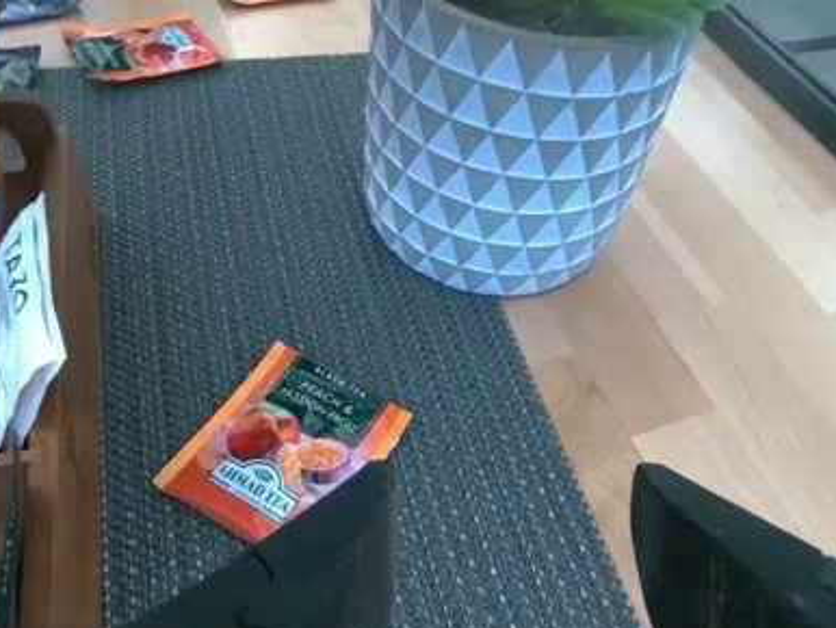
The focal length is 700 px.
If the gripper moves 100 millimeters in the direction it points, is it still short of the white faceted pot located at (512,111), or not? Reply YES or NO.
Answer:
YES
